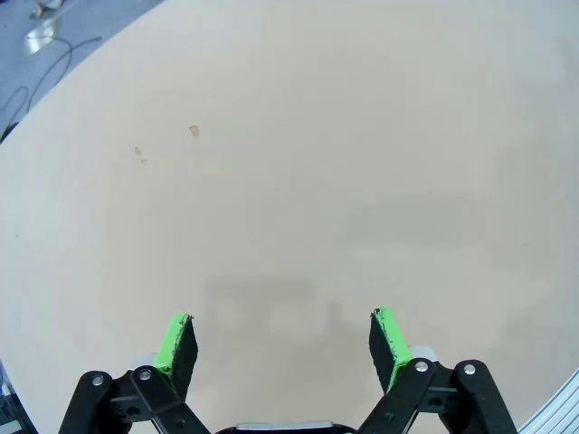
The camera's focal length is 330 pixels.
the spot at column 295, row 165 range from camera (metres): 0.264
the spot at column 316, row 391 range from camera (metres): 0.245
the spot at column 551, row 316 range from camera (metres): 0.227
